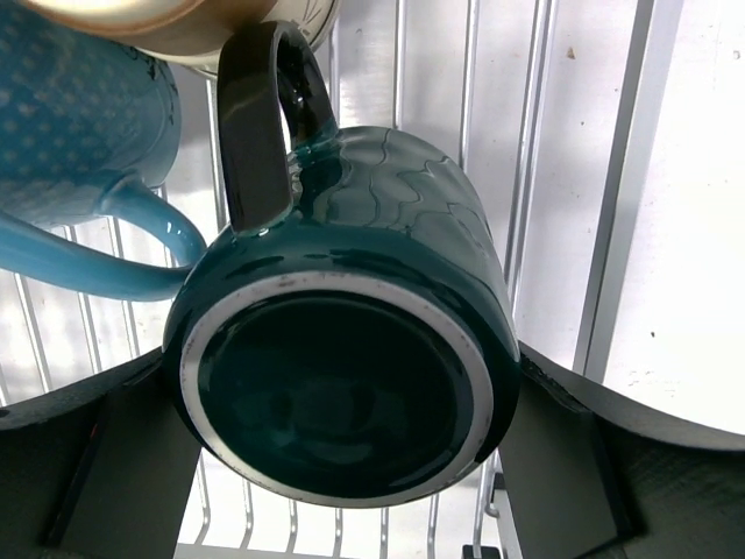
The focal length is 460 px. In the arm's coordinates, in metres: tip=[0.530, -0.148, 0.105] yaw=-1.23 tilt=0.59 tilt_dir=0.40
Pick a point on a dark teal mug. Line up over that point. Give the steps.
Dark teal mug: pixel (349, 384)
Spot straight below the gripper: (352, 336)
Error right in the picture: about 0.004 m
Error up in the picture: about 0.012 m (measured parallel to the ground, though from here the point appears below the landing spot)
Picture right, in the arm's axes = (cos(yaw), sin(yaw)) = (cos(-1.23), sin(-1.23)) = (0.334, -0.942)
Picture up, in the arm's axes = (-sin(yaw), cos(yaw)) = (0.942, 0.334)
Move = error right * picture right + error up * picture up = 0.004 * (0.334, -0.942) + 0.012 * (0.942, 0.334) = (0.013, 0.000) m
New position = tip + move = (0.530, -0.148) + (0.013, 0.000) = (0.543, -0.148) m
Distance to move = sqrt(0.013^2 + 0.000^2) = 0.013 m
Lined up to begin with (within 0.02 m)? 0.013 < 0.02, so yes
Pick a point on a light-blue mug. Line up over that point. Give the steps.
Light-blue mug: pixel (69, 118)
Spot straight below the gripper: (352, 336)
Error right in the picture: about -0.075 m
Error up in the picture: about 0.068 m
Picture right, in the arm's axes = (cos(yaw), sin(yaw)) = (cos(-1.23), sin(-1.23)) = (0.334, -0.942)
Picture up, in the arm's axes = (-sin(yaw), cos(yaw)) = (0.942, 0.334)
Move = error right * picture right + error up * picture up = -0.075 * (0.334, -0.942) + 0.068 * (0.942, 0.334) = (0.039, 0.093) m
New position = tip + move = (0.530, -0.148) + (0.039, 0.093) = (0.569, -0.055) m
Distance to move = sqrt(0.039^2 + 0.093^2) = 0.101 m
Lined up to begin with (within 0.02 m)? 0.101 >= 0.02, so no
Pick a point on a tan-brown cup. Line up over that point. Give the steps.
Tan-brown cup: pixel (175, 22)
Spot straight below the gripper: (352, 336)
Error right in the picture: about -0.033 m
Error up in the picture: about 0.085 m
Picture right, in the arm's axes = (cos(yaw), sin(yaw)) = (cos(-1.23), sin(-1.23)) = (0.334, -0.942)
Picture up, in the arm's axes = (-sin(yaw), cos(yaw)) = (0.942, 0.334)
Move = error right * picture right + error up * picture up = -0.033 * (0.334, -0.942) + 0.085 * (0.942, 0.334) = (0.069, 0.059) m
New position = tip + move = (0.530, -0.148) + (0.069, 0.059) = (0.599, -0.089) m
Distance to move = sqrt(0.069^2 + 0.059^2) = 0.091 m
Lined up to begin with (within 0.02 m)? 0.091 >= 0.02, so no
